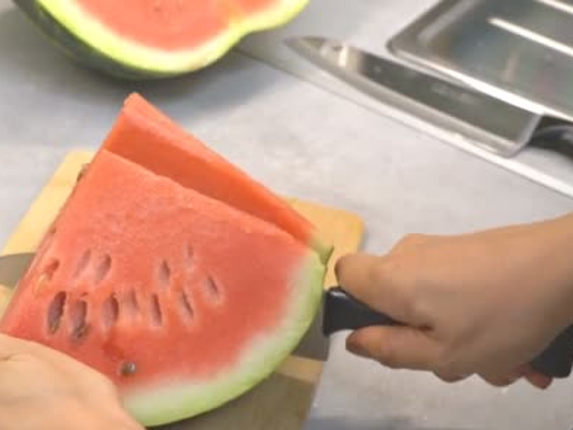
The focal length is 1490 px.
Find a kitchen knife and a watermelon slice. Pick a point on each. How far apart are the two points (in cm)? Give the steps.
Kitchen knife: pixel (331, 314), depth ~ 79.4 cm
Watermelon slice: pixel (166, 290), depth ~ 80.1 cm
Difference across the image ~ 8.9 cm
Depth difference = 80.1 - 79.4 = 0.7 cm
Total distance = sqrt(difference across the image**2 + depth difference**2) = sqrt(8.9**2 + 0.7**2) = 8.9 cm
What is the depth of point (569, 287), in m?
0.745
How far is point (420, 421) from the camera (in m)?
0.827
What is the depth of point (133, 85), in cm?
106.6
